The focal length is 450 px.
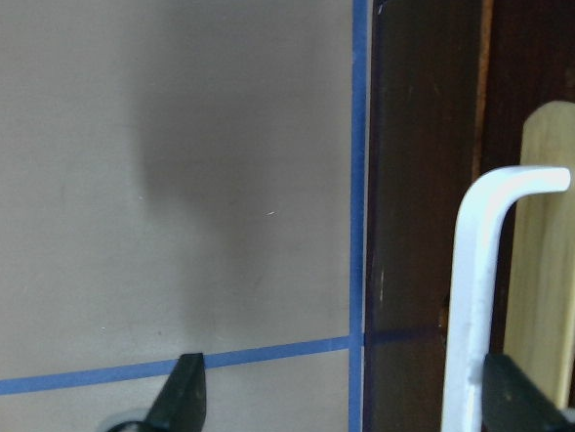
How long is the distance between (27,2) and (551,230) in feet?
0.908

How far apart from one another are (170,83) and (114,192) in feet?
0.238

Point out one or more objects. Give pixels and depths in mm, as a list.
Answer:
- shut drawer [416,179]: 243 mm

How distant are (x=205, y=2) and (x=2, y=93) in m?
0.124

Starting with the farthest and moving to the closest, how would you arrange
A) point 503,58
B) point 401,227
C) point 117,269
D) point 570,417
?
point 117,269, point 401,227, point 503,58, point 570,417

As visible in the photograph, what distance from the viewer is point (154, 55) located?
266 millimetres

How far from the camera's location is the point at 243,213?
0.292 metres

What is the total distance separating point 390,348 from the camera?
284 mm

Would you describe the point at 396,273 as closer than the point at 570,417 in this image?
No

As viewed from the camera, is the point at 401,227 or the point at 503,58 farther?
the point at 401,227

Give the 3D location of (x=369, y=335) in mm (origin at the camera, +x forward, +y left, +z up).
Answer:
(315, -57, -84)

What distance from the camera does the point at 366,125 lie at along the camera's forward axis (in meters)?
0.298

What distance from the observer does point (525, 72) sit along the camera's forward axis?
0.163 metres

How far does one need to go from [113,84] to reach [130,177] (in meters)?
0.054

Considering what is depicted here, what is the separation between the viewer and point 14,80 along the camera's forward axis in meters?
0.253

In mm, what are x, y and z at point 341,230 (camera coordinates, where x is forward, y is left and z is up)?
(308, -37, -10)

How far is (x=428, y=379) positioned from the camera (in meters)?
0.244

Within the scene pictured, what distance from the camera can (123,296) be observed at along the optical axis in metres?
0.285
